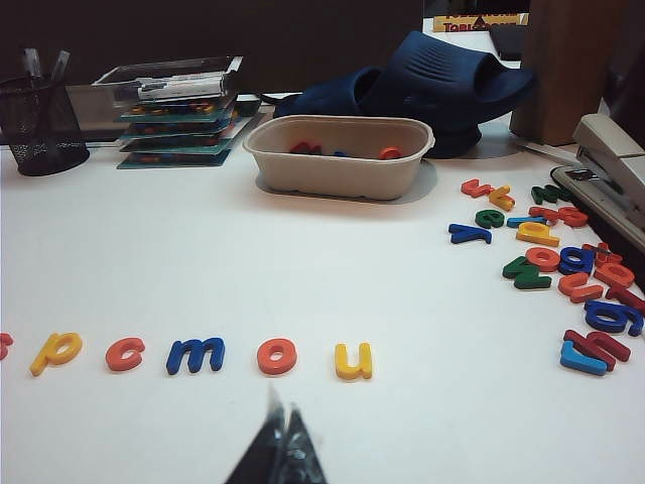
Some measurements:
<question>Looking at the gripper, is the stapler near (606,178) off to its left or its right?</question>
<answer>right</answer>
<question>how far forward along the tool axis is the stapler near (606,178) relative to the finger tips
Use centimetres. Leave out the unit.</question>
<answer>31.8</answer>
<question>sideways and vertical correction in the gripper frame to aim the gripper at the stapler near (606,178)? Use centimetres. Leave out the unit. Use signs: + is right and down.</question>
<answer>[24.8, 8.5]</answer>
